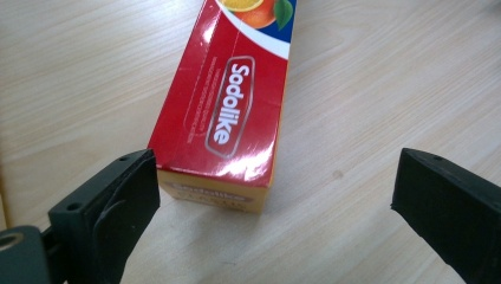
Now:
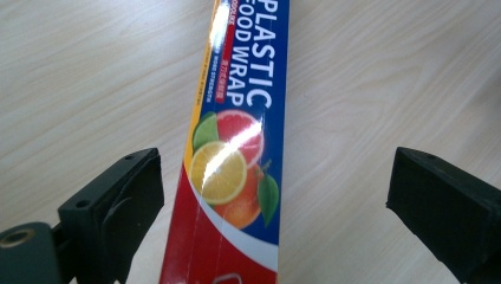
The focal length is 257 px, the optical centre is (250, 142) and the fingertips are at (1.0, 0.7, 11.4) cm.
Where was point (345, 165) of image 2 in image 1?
[359, 50]
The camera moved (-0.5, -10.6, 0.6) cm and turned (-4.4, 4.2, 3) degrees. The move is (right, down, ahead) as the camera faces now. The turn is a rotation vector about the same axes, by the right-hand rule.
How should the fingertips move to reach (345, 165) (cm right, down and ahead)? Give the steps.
In image 1: (359, 50)
Lens distortion: small
With the camera's turn undone = (359, 50) rotated by (4.4, -4.2, -3) degrees = (335, 25)
Shift in y = 25 - 165 = -140 px
Pixels from centre = 25 - 142 = -117 px
Depth = (focal length * move down - pixels from centre * move ahead) / shift = (257 * (-10.6) - (-117) * 0.6) / (-140) = (-2724.2 - (-70.2)) / (-140) = -2654 / (-140) = 19.0 cm
Right of the camera = (x - centre x) * depth / focal length = (345 - 250) * 19.0 / 257 = 7.0 cm
Down from the camera = (y - centre y) * depth / focal length = (165 - 142) * 19.0 / 257 = 1.7 cm
From the fingertips = (right, down, depth) - fingertips = (7.0, 1.7, 19.0) - (1.0, 0.7, 11.4) = (6.0, 1.0, 7.6) cm
Is that point where the fingertips would close? no
